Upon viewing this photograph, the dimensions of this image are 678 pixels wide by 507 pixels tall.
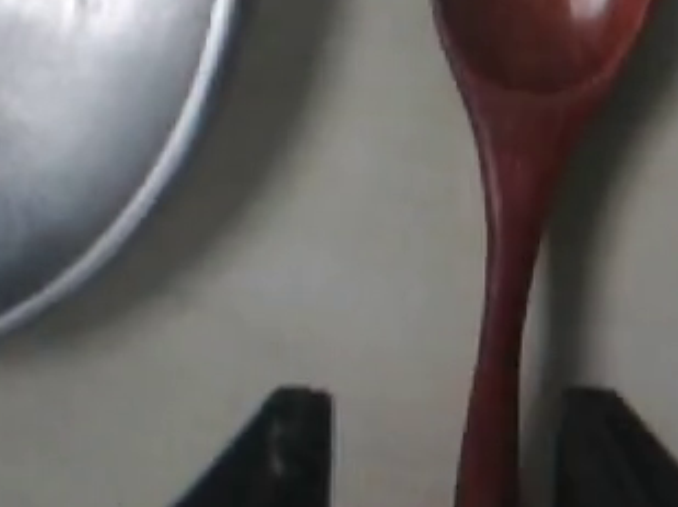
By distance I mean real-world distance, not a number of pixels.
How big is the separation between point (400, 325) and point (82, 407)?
7.3cm

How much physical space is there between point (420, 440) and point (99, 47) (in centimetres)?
9.7

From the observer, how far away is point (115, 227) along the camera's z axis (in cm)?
20.6

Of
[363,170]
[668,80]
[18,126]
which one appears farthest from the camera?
[18,126]

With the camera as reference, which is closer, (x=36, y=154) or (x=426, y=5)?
(x=426, y=5)

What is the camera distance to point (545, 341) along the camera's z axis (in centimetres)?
19.7

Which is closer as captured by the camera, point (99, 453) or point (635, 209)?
point (635, 209)

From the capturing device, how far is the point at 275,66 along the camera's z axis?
0.20 meters

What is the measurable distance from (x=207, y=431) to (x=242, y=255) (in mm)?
38

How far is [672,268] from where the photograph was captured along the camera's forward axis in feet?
0.61

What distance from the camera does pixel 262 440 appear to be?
10.4cm

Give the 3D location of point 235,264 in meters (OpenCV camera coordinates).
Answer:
(-0.020, 0.002, 0.216)

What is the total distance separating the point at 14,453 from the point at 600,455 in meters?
0.17

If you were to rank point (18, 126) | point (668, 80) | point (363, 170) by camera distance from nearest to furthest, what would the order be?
point (668, 80)
point (363, 170)
point (18, 126)

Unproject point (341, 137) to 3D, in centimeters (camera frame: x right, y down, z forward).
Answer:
(0.0, -2.2, 20.3)

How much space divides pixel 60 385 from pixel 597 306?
0.11m

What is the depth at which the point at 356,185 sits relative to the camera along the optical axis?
204 millimetres

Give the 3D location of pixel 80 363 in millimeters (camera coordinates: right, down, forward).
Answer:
(-53, 22, 234)

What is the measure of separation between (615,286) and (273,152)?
69 millimetres

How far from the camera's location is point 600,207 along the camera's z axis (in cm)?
18.8

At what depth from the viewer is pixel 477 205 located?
19.6 centimetres

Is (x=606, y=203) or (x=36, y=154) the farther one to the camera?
(x=36, y=154)

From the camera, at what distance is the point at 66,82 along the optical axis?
0.22 meters
